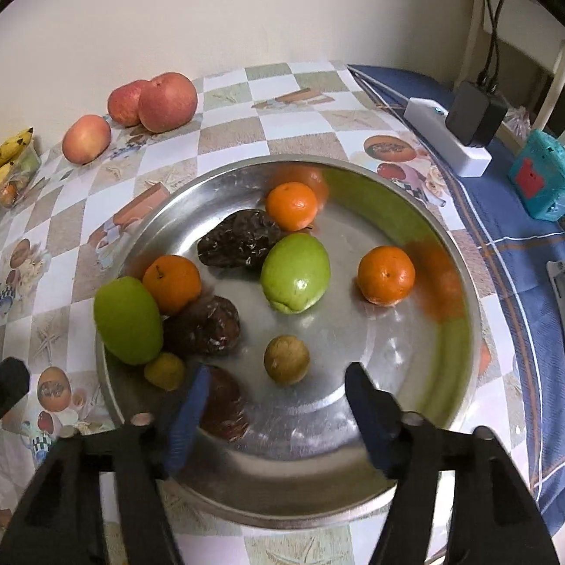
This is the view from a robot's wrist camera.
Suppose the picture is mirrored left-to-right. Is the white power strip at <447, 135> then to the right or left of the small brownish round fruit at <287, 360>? left
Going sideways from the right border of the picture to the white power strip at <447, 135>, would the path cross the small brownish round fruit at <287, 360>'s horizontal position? no
